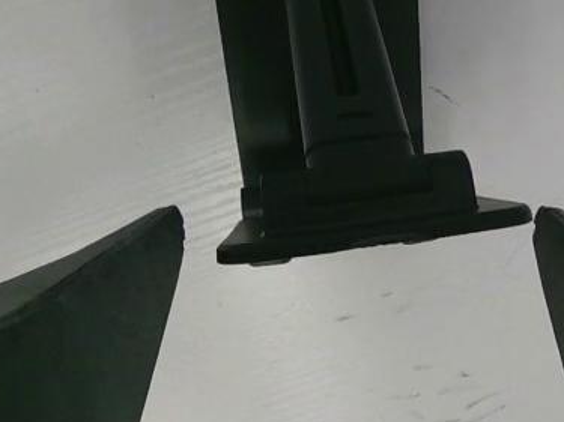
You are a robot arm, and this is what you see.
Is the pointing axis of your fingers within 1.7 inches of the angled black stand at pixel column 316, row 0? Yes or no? yes
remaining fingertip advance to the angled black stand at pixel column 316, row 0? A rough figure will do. ~2 inches
